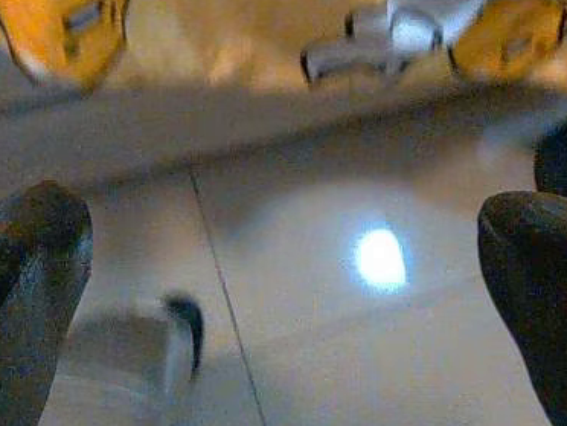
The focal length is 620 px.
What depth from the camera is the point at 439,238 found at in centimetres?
81.9

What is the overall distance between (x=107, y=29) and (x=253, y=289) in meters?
0.48

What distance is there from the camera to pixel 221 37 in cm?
45.7

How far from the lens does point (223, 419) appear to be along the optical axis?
0.72 meters

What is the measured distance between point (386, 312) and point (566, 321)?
0.71 meters

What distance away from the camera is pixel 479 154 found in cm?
86.1

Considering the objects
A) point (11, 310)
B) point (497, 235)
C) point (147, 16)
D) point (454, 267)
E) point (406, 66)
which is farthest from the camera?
point (454, 267)

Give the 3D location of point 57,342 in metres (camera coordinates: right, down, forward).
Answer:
(-0.033, 0.019, 0.089)

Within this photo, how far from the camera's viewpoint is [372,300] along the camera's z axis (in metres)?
0.78

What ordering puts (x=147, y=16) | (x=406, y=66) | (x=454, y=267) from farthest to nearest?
(x=454, y=267), (x=406, y=66), (x=147, y=16)

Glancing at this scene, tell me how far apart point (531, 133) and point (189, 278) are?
51.4 centimetres

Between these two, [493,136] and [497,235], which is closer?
[497,235]

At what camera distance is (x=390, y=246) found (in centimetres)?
80.0

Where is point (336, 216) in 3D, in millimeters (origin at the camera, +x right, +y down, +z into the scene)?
(66, 3, 799)

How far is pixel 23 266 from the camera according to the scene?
0.238 ft

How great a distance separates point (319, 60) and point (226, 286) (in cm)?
33.1

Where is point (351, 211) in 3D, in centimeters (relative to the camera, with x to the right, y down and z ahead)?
(8.6, -0.3, 80.4)

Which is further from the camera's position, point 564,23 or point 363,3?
point 564,23

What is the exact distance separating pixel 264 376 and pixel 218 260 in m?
0.14

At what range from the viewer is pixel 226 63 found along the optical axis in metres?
0.48

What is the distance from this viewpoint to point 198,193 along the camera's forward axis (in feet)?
2.54
